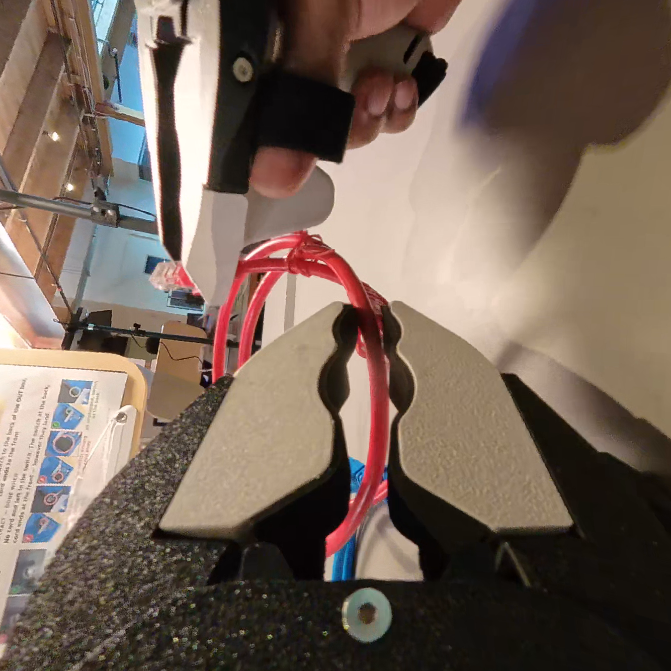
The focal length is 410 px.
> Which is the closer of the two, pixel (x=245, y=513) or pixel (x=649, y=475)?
pixel (x=245, y=513)
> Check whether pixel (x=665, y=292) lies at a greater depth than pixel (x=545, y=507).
yes
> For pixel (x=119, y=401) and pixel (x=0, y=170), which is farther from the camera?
pixel (x=0, y=170)
